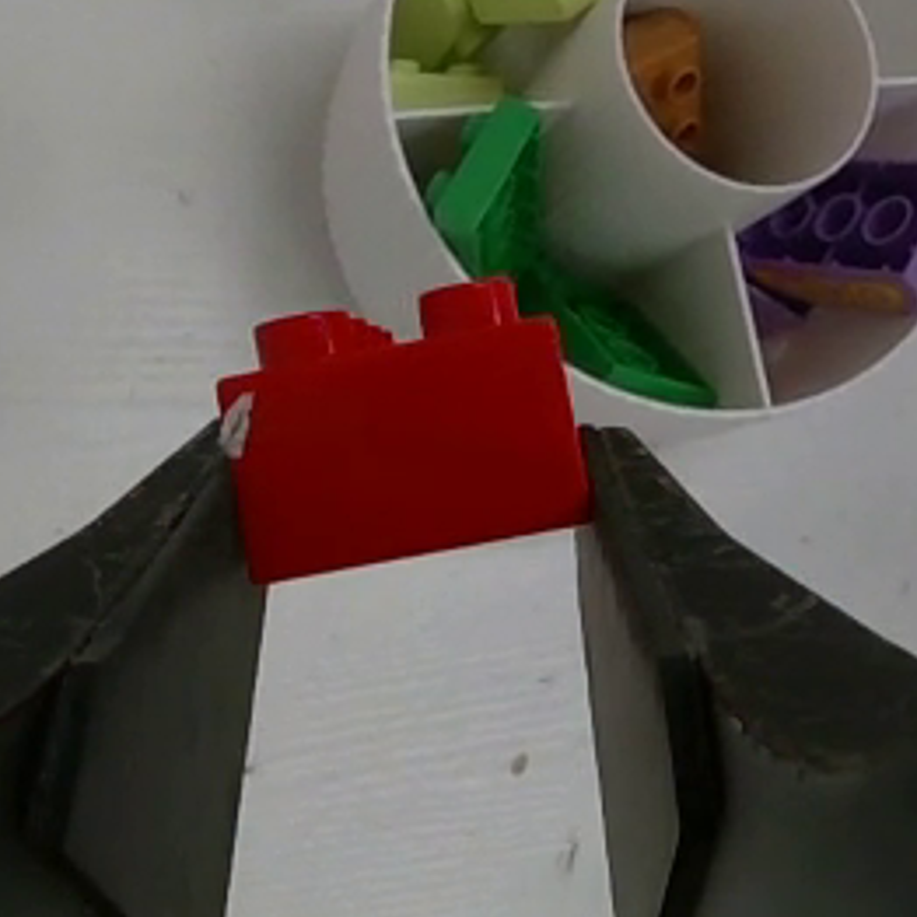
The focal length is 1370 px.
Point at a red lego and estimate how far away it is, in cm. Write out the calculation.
Location: (379, 449)
Endpoints: (231, 459), (567, 394)
Size in pixels = √((567 - 231)² + (459 - 394)²) = 342 px
Real size ≈ 3.1 cm
Distance from the camera = focal length × real size / size in pixels = 1370 × 3.1 / 342 = 12.4 cm
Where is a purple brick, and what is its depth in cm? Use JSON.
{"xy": [869, 239], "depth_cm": 31.9}
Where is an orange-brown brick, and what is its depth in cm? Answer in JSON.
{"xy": [659, 36], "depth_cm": 31.6}
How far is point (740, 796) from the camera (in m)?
0.055
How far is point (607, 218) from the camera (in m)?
0.314
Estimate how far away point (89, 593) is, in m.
0.096
